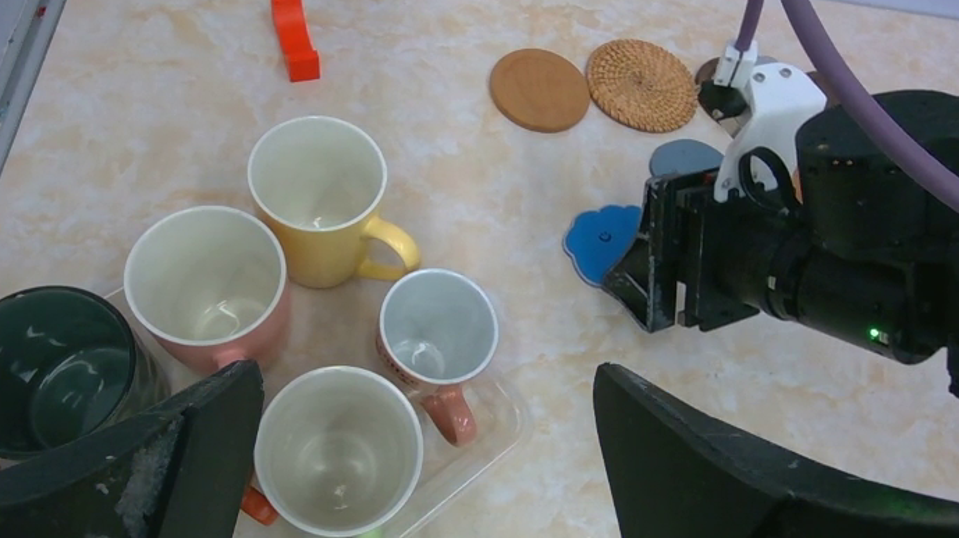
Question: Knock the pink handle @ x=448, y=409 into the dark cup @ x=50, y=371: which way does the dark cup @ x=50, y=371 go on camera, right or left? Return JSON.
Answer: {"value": "left"}

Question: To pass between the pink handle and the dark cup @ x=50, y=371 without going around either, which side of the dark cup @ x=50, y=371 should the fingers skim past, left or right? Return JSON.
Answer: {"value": "right"}

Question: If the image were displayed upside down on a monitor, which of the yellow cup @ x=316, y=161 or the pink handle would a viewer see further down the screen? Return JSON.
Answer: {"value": "the yellow cup"}

